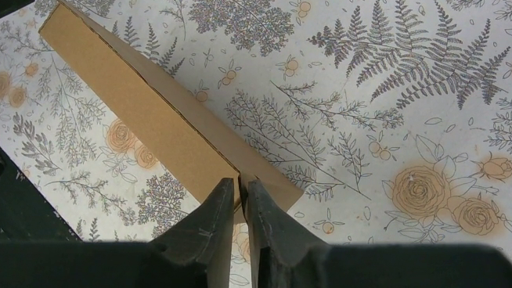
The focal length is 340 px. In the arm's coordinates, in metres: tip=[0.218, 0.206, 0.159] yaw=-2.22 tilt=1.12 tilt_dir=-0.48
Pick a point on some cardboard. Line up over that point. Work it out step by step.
Cardboard: at (198, 148)
Spot straight below the gripper: (241, 186)
Gap right in the picture: about -0.031 m
Gap up in the picture: about 0.023 m
Picture right, in the arm's axes = (cos(yaw), sin(yaw)) = (cos(-2.22), sin(-2.22)) = (-0.605, -0.797)
Picture up, in the arm's axes = (-sin(yaw), cos(yaw)) = (0.797, -0.605)
Move = gap right * picture right + gap up * picture up = -0.031 * (-0.605, -0.797) + 0.023 * (0.797, -0.605) = (0.037, 0.011) m
Target = tip + move = (0.218, 0.206) + (0.037, 0.011) = (0.255, 0.217) m
Length of the move = sqrt(0.037^2 + 0.011^2) = 0.039 m
Lined up to begin with (within 0.02 m)? 0.039 >= 0.02, so no
